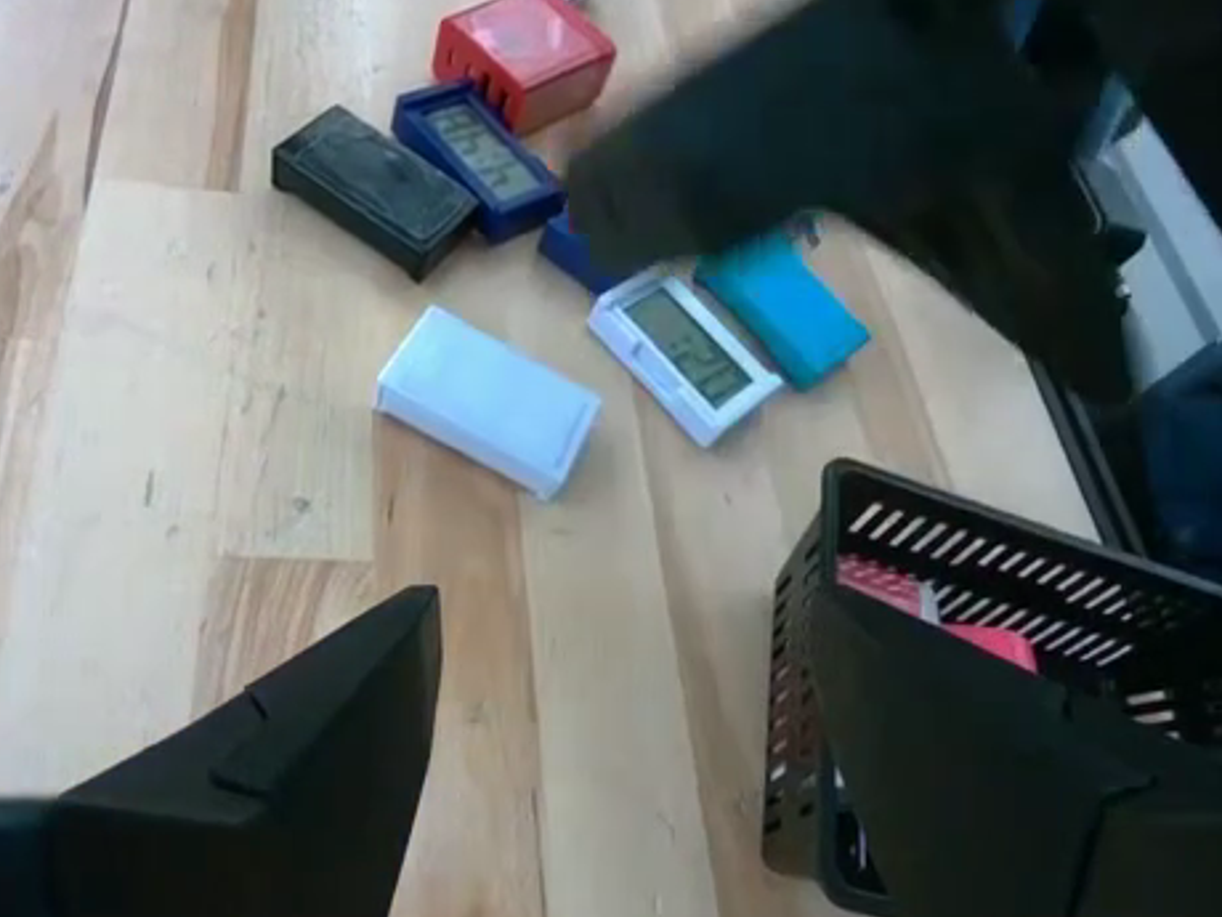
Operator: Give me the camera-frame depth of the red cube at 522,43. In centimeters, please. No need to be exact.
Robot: 32 centimeters.
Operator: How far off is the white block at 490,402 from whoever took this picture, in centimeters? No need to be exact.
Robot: 26 centimeters.
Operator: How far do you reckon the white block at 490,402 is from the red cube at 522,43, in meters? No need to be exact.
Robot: 0.15 meters.
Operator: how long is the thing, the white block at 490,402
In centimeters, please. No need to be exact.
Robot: 6 centimeters.
